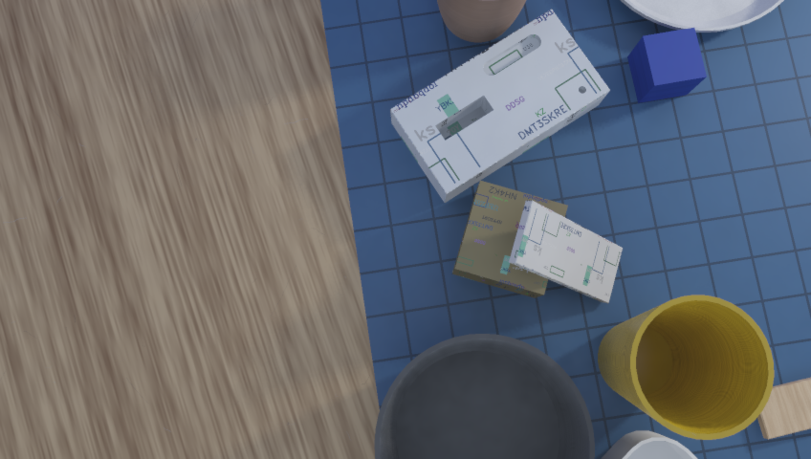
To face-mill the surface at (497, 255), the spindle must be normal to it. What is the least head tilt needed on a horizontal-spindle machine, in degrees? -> 90°
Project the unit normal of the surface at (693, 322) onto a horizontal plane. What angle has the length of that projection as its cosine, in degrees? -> 6°
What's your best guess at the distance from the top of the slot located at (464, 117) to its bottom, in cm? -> 2.3 centimetres
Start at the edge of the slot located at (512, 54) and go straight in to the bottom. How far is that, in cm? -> 0.6 centimetres
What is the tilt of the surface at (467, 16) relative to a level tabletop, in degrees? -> 88°
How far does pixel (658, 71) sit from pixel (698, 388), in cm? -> 20.9 centimetres
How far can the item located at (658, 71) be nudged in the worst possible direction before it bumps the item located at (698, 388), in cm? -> 15.2 centimetres
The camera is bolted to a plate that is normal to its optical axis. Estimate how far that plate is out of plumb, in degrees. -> 81°
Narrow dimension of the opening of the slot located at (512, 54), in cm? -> 1.1 centimetres
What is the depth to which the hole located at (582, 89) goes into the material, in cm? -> 0.6 centimetres
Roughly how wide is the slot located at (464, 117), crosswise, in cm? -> 1.2 centimetres
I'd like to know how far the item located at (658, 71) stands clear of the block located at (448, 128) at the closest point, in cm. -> 2.8 centimetres
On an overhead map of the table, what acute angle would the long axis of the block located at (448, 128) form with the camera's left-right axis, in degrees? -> 33°
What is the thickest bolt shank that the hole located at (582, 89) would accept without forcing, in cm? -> 0.5 centimetres
